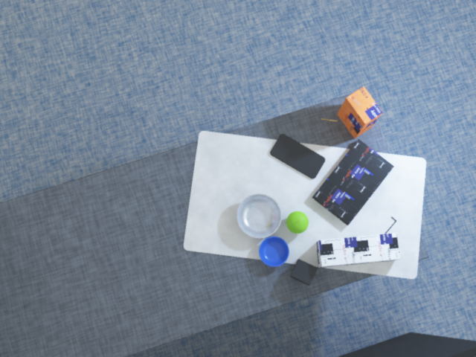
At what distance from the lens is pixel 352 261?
6.516 feet

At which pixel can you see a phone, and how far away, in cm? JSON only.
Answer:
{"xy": [297, 156], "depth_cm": 210.1}

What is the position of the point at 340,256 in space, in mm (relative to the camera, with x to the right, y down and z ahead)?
(284, 216, 1988)

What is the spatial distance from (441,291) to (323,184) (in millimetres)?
862

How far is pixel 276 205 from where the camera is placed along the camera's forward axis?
6.751 ft

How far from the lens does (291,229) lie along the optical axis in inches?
79.83

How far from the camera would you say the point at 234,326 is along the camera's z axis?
2618 mm

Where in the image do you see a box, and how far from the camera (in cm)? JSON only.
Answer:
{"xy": [359, 112], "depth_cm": 196.0}

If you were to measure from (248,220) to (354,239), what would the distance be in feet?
1.01

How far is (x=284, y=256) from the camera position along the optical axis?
2047mm

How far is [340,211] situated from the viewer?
205.8 centimetres

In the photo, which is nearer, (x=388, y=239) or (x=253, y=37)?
(x=388, y=239)

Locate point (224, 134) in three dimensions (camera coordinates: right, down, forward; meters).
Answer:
(-0.039, -0.131, 2.120)

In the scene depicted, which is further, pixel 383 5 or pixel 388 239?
pixel 383 5

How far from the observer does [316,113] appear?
2.14 m

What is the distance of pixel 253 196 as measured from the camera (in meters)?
2.06

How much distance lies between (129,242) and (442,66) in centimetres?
147.2

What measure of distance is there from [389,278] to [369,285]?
79 mm
